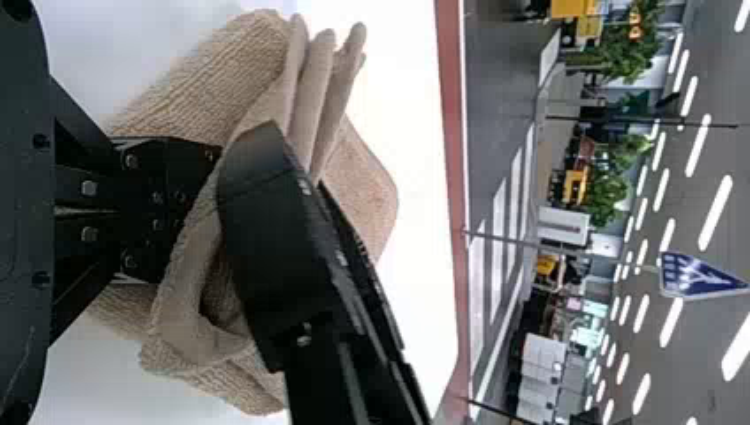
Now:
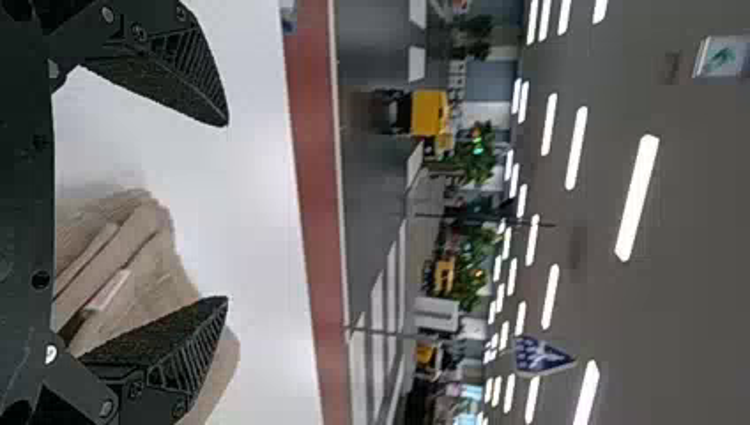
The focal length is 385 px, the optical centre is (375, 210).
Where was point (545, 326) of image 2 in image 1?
[703, 247]
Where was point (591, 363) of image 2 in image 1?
out of view
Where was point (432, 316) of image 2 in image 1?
[558, 228]
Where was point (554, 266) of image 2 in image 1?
[726, 177]
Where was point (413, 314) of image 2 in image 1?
[536, 224]
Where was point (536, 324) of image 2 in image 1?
[691, 244]
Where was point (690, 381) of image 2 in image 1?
out of view
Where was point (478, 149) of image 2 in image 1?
[634, 34]
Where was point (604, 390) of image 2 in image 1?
out of view
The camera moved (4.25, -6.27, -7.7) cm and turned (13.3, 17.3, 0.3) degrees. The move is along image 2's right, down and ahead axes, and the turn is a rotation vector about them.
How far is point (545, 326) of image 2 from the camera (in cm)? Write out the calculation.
Match in image 1: (703, 247)
Lens distortion: small
With the camera's turn undone = (703, 247) rotated by (-13.3, -17.3, -0.3) degrees = (549, 325)
Parallax in x = 549 − 545 = 4 px, too small to triangulate
Estimated depth ≈ 698.9 cm
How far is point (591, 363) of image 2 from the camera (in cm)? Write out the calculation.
Match in image 1: out of view, so can't triangulate
Estimated depth ≈ 460.9 cm
